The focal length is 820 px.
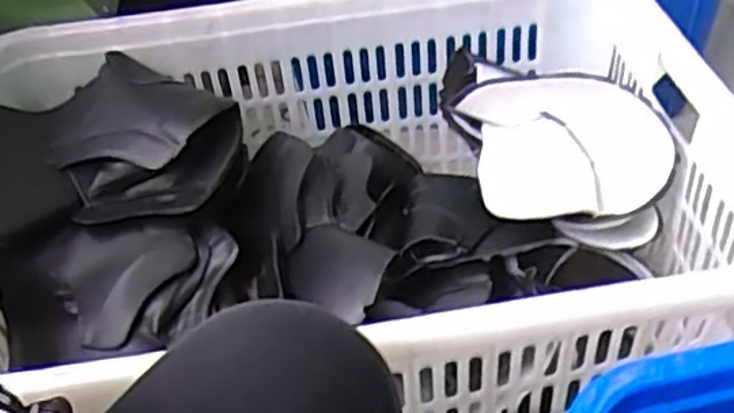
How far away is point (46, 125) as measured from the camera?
0.84 meters

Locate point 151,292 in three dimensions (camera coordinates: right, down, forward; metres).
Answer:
(-0.205, 0.082, 0.782)

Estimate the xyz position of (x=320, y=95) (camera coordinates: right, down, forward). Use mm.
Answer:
(-55, -131, 971)

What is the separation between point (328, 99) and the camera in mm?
980

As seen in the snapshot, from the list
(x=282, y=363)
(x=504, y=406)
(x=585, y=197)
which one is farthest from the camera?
(x=585, y=197)

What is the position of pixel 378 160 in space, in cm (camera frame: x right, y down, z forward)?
(1.3, -5.2, 94.1)

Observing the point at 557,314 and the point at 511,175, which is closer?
the point at 557,314

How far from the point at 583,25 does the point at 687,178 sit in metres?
0.25

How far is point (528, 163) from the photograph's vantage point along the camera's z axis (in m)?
0.89

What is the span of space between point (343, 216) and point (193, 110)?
0.18m

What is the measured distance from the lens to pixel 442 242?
85.9cm

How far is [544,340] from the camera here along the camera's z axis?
601mm

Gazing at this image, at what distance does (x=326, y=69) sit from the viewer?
0.94m

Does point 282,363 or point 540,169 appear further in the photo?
point 540,169

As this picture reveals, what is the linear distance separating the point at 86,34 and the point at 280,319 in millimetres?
558

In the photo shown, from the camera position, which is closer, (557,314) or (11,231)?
(557,314)

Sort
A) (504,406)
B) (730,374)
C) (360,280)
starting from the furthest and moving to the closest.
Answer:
(360,280) > (504,406) > (730,374)

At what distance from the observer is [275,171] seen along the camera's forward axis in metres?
0.91

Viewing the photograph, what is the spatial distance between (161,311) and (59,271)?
0.10 metres

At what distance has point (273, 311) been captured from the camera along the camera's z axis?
1.502 feet

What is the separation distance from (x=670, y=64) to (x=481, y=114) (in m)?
0.20

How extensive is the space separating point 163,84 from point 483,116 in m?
0.34

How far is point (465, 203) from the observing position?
947 millimetres
